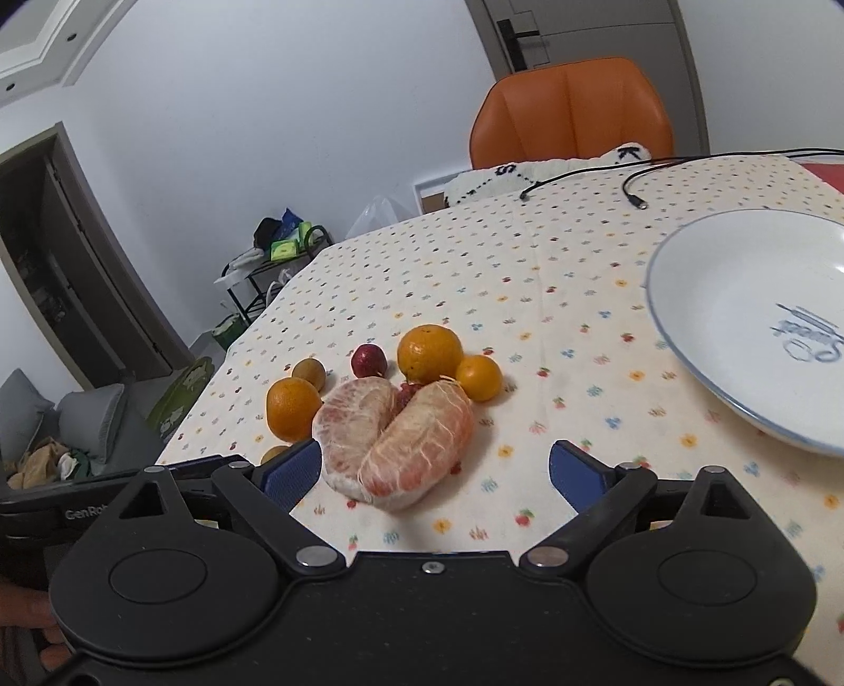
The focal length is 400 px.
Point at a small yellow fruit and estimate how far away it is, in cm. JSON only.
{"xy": [479, 377], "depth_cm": 20.9}
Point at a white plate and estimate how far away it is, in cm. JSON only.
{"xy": [745, 289], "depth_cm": 19.1}
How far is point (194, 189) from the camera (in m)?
1.818
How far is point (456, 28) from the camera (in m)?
1.213
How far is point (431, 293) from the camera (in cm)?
34.1
